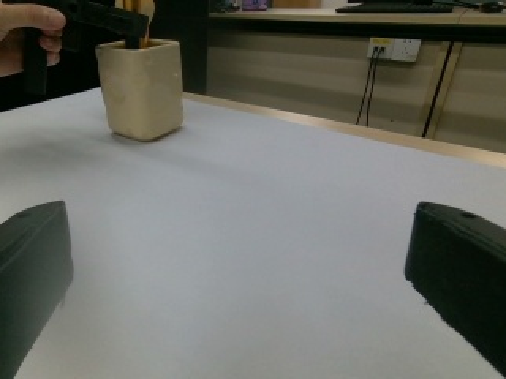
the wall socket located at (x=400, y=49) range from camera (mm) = 1234
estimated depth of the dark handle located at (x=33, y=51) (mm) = 349
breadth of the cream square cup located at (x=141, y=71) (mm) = 96
